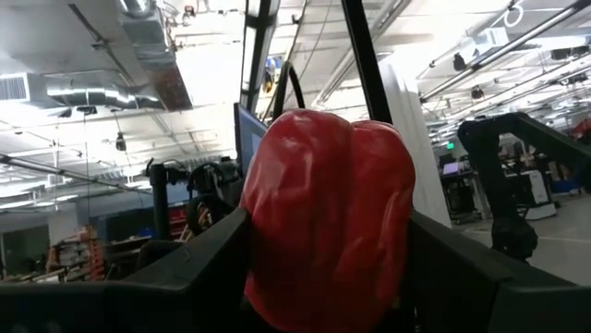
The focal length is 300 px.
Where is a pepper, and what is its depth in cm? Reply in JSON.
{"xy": [327, 202], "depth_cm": 9.5}
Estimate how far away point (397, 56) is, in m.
3.95
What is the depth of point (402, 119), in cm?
394.9
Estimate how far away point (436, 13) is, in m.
3.30
